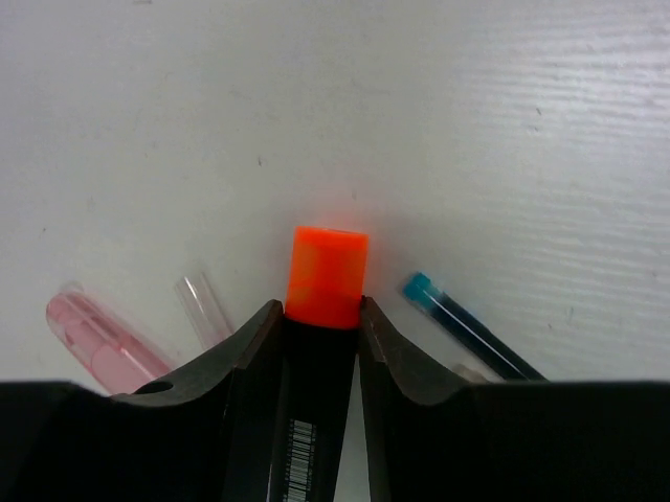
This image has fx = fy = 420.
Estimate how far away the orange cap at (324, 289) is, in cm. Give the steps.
True span ≈ 3.1 cm
Edge pixels: (320, 325), (333, 230)
Span in pixels = √((333 - 320)² + (325 - 230)²) = 96 px
Depth = focal length · true span / span in pixels = 420 · 3.1 / 96 = 13.6 cm
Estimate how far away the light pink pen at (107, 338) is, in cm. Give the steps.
True span ≈ 2.5 cm
Edge pixels: (84, 364), (121, 323)
Span in pixels = √((121 - 84)² + (364 - 323)²) = 55 px
Depth = focal length · true span / span in pixels = 420 · 2.5 / 55 = 19.1 cm
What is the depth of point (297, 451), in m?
0.136
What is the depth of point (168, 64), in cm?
16.4
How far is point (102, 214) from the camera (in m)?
0.185
